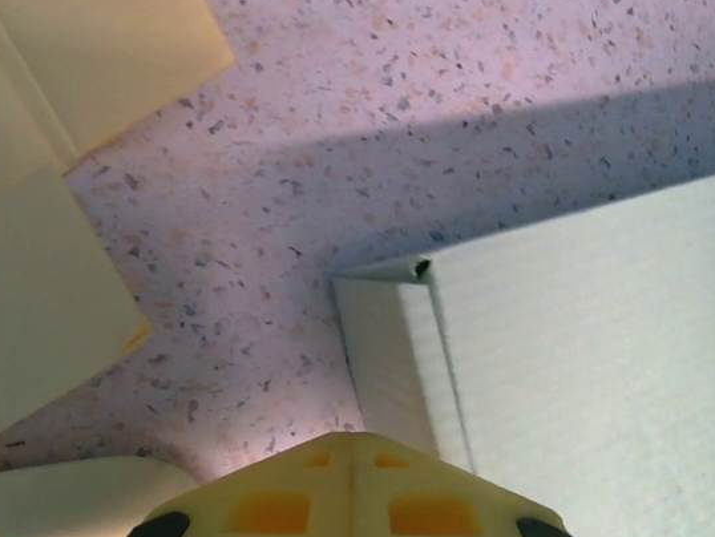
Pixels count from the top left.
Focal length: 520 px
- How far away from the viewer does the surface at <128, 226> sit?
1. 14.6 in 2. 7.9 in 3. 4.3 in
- 3.
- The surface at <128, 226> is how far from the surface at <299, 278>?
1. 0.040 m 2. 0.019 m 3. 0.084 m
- 1.
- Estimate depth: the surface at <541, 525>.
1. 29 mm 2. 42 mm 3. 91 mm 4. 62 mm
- 4.
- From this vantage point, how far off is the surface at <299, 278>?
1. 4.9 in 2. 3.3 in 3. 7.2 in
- 1.
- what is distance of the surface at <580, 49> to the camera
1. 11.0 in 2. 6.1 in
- 2.
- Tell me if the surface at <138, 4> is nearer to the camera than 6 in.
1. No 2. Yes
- 2.
